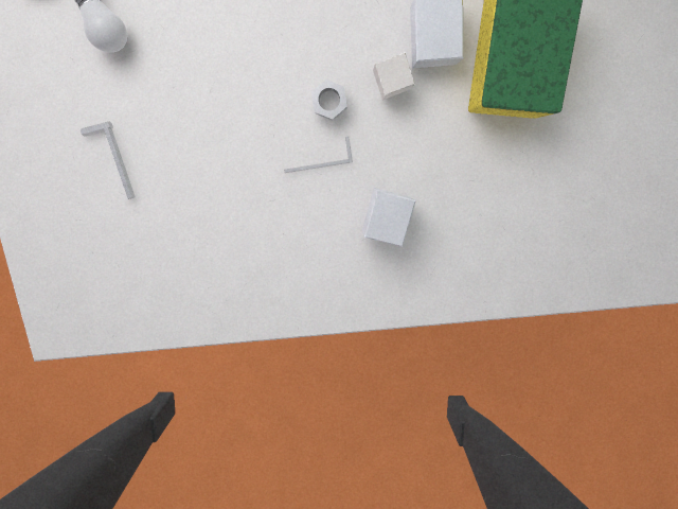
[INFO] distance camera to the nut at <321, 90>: 12.7 in
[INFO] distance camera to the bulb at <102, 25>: 11.9 in
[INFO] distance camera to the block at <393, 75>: 12.2 in
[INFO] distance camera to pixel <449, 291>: 14.6 in
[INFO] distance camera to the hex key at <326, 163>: 13.6 in
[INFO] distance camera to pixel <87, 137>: 13.6 in
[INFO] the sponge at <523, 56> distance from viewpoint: 11.5 in
